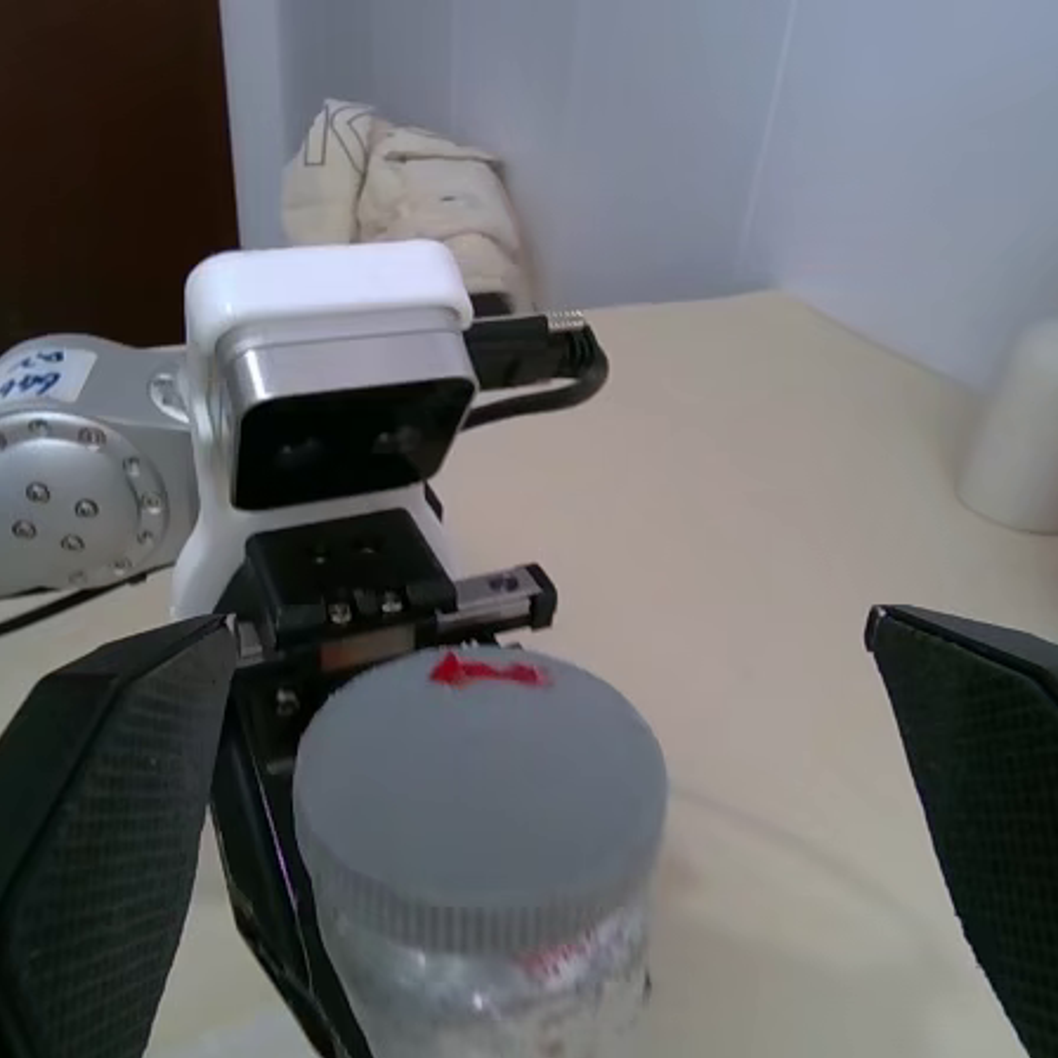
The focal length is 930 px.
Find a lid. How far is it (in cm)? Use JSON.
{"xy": [475, 778], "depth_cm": 11.6}
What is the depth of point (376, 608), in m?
0.18
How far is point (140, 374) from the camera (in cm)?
25.9
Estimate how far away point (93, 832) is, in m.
0.07
